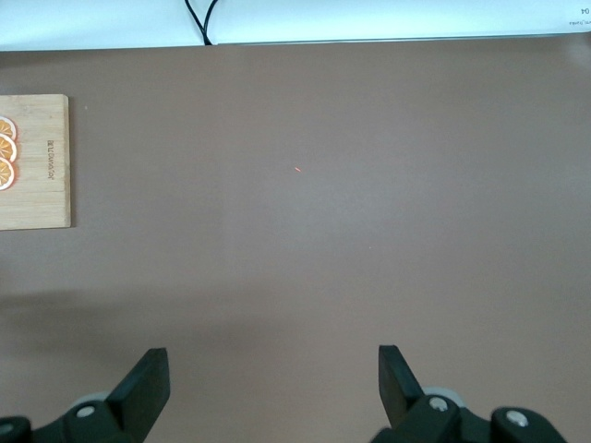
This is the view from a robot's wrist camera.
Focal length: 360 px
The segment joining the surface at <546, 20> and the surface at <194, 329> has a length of 880 millimeters.
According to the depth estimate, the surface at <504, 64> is 680 millimeters from the camera.
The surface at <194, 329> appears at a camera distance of 643 millimeters.
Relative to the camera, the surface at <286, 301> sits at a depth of 650 millimeters.
